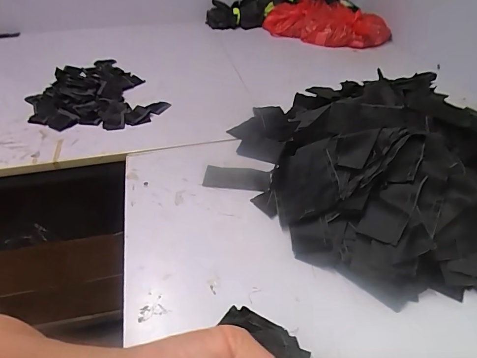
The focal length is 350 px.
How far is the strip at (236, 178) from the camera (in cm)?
61.9
